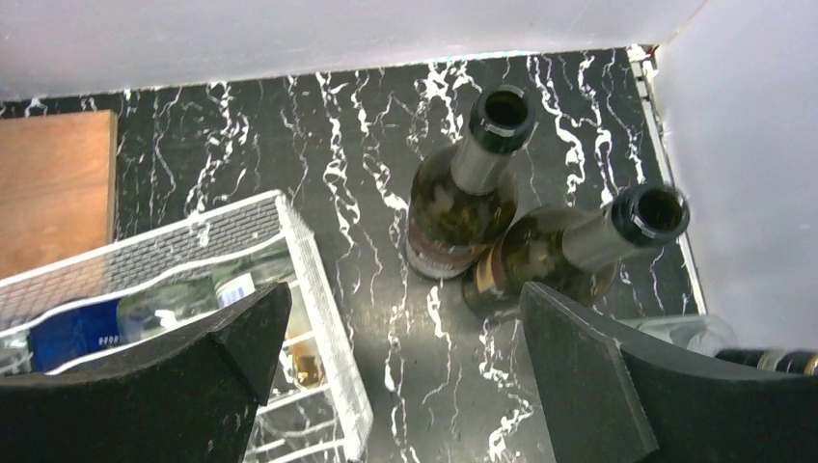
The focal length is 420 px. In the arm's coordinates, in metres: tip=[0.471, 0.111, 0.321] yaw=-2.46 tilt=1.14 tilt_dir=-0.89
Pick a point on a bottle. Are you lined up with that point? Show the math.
Bottle: pixel (464, 188)
Going straight down, the gripper lands at: (401, 330)
Error right in the image ≈ 0.035 m
Error up in the image ≈ 0.069 m
Image right, in the arm's axes = (cos(yaw), sin(yaw)) = (cos(-2.46), sin(-2.46)) = (-0.777, -0.630)
Image up, in the arm's axes = (-sin(yaw), cos(yaw)) = (0.630, -0.777)
Move = error right × image right + error up × image up = 0.035 × (-0.777, -0.630) + 0.069 × (0.630, -0.777) = (0.016, -0.076) m
New position = tip + move = (0.471, 0.111) + (0.016, -0.076) = (0.487, 0.035) m
Distance to move = √(0.016² + (-0.076)²) = 0.078 m
Lined up (within 0.02 m)? 0.078 ≥ 0.02, so no
